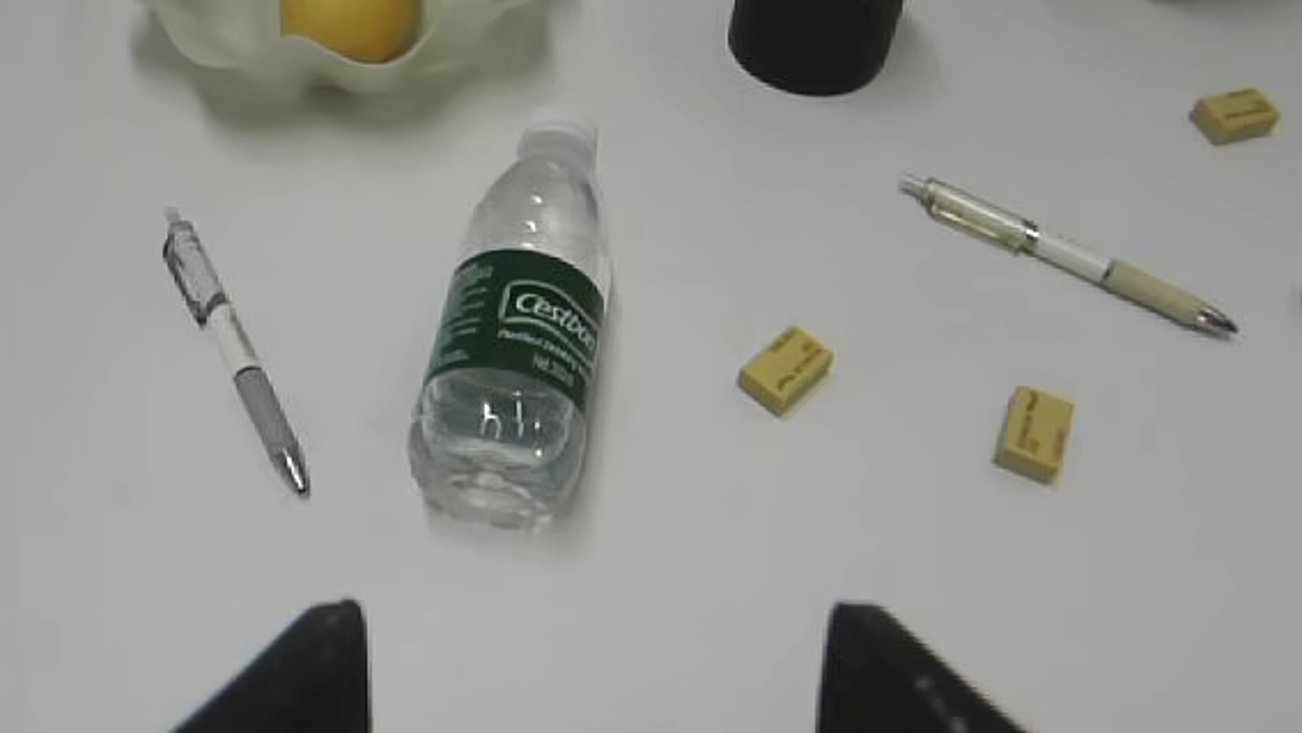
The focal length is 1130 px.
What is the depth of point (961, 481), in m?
0.41
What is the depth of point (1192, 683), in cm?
37.0
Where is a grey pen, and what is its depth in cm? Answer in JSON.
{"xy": [187, 260], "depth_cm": 45.3}
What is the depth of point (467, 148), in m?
0.50
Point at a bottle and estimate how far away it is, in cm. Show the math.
Location: (499, 435)
Endpoints: (445, 303), (599, 331)
Span in pixels = sqrt((599 - 445)^2 + (331 - 303)^2) = 157 px
Physical span: about 5.4 cm
Depth = focal length * physical span / span in pixels = 1130 * 5.4 / 157 = 38.9 cm
